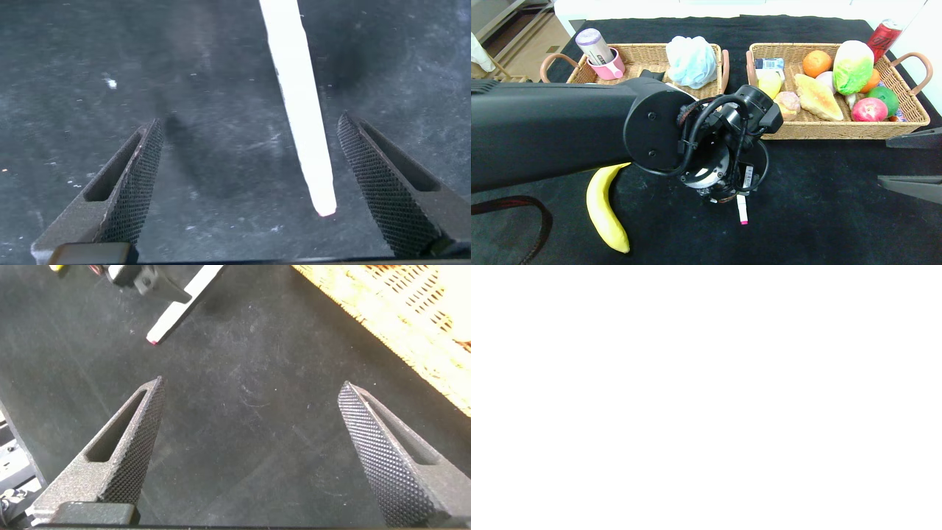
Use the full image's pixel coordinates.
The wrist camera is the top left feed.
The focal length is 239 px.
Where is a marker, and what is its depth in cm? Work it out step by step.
Location: (299, 103)
Edges: (286, 109), (320, 102)
Span in pixels = sqrt((320 - 286)^2 + (109 - 102)^2) = 35 px
Actual span ≈ 2.0 cm
Distance from the camera = focal length * actual span / span in pixels = 239 * 2.0 / 35 = 13.7 cm
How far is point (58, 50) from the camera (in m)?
0.114
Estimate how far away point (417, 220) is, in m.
0.069
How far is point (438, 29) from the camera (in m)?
0.127
